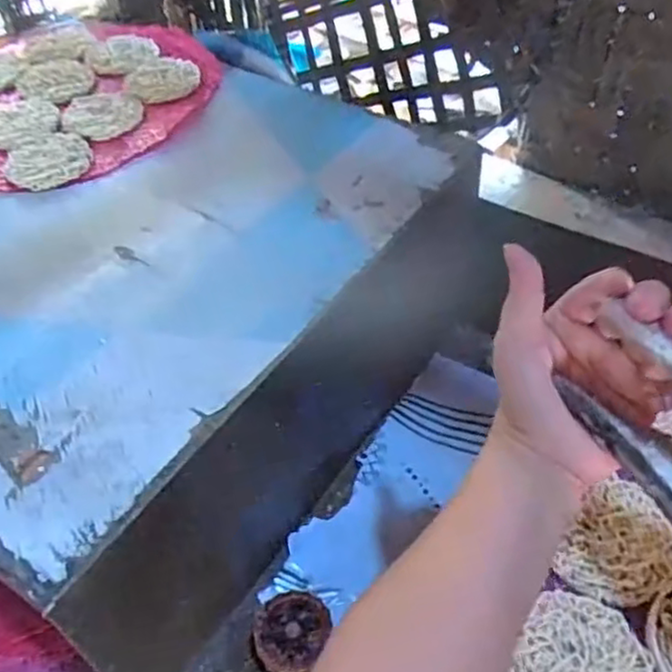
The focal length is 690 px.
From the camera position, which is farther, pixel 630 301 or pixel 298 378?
pixel 298 378

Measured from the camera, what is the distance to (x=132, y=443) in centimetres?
44.1

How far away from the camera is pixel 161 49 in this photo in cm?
79.6

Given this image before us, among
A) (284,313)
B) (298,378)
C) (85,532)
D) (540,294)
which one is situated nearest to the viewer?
(540,294)

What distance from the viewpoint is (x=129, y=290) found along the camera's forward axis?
0.541 m

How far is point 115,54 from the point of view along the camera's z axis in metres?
0.777

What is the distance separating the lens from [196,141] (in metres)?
0.664

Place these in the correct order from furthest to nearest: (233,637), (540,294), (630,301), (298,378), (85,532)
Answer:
(298,378) → (233,637) → (85,532) → (540,294) → (630,301)

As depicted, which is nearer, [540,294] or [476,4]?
[540,294]

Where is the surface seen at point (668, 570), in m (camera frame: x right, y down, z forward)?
(0.192, 0.135, 0.397)

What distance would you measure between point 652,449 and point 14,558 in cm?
34.7

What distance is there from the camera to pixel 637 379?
1.163 ft

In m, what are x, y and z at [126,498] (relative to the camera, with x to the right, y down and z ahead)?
(-0.126, 0.098, 0.415)

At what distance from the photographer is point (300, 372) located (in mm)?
698

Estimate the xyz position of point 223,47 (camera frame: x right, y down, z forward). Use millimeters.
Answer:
(-175, -448, 1072)

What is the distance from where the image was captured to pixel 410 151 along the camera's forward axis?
2.137 feet

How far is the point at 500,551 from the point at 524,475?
0.129ft

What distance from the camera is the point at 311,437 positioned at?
2.273ft

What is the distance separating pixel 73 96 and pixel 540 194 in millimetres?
536

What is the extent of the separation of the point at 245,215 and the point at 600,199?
45.4 cm

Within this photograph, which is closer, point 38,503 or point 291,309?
point 38,503

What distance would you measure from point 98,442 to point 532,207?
580mm

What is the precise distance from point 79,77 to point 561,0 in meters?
0.517
